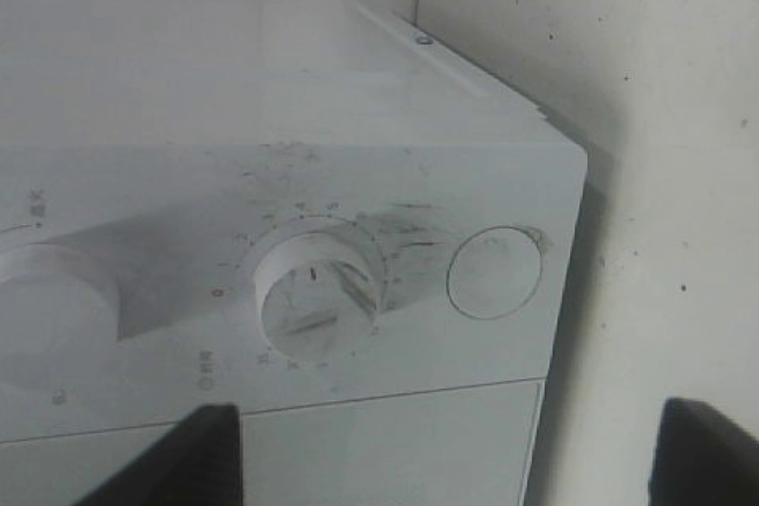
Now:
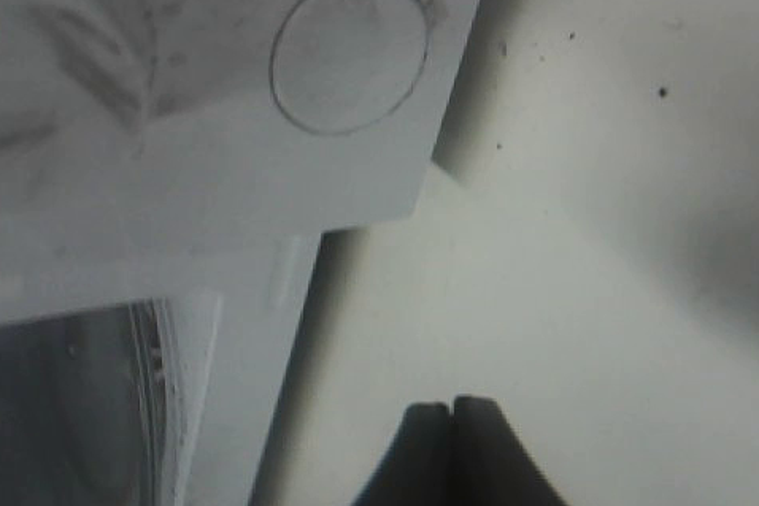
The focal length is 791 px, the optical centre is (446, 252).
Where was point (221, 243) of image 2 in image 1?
[423, 386]
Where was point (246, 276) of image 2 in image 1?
[439, 410]
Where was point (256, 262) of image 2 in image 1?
[445, 400]
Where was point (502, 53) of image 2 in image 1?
[600, 264]
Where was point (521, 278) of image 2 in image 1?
[621, 414]
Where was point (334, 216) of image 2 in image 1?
[493, 371]
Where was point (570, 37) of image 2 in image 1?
[635, 253]
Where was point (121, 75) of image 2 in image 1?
[368, 291]
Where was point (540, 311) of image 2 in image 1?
[634, 437]
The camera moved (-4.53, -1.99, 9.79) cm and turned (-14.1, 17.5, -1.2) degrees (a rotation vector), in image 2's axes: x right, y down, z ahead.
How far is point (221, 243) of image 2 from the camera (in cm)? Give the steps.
Same point in image 1: (423, 386)
Lens distortion: small
Corrected for the turn = (423, 386) rotated by (14.1, -17.5, 1.2) degrees = (171, 187)
Disparity in y = 187 − 243 = -56 px
Pixels from centre = 187 − 252 = -65 px
Depth = (focal length × move down − pixels from centre × move ahead) / disparity = (791 × (-1.99) − (-65) × 9.79) / (-56) = (-1574.09 − (-636.35)) / (-56) = -937.74 / (-56) = 16.7 cm
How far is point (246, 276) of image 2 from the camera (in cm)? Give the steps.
Same point in image 1: (439, 410)
Lens distortion: small
Corrected for the turn = (439, 410) rotated by (14.1, -17.5, 1.2) degrees = (189, 212)
Disparity in y = 212 − 276 = -64 px
Pixels from centre = 212 − 252 = -40 px
Depth = (focal length × move down − pixels from centre × move ahead) / disparity = (791 × (-1.99) − (-40) × 9.79) / (-64) = (-1574.09 − (-391.6)) / (-64) = -1182.49 / (-64) = 18.5 cm
